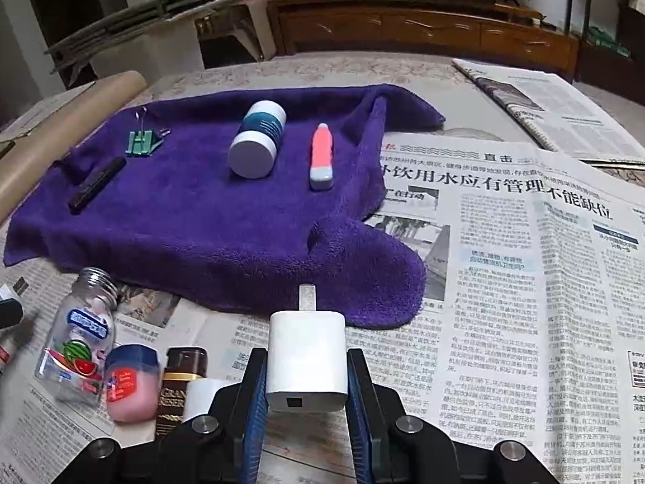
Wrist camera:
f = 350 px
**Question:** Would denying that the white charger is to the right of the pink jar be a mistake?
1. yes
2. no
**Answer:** 1

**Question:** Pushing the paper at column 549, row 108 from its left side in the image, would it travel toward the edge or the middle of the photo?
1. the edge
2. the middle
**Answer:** 1

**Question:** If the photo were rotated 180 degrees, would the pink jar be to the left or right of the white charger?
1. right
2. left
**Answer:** 1

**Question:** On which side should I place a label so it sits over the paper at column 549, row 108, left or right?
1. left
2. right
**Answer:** 2

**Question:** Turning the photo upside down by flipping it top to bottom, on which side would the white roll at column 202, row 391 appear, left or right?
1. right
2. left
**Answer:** 2

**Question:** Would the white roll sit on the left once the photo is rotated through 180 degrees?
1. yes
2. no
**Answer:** 2

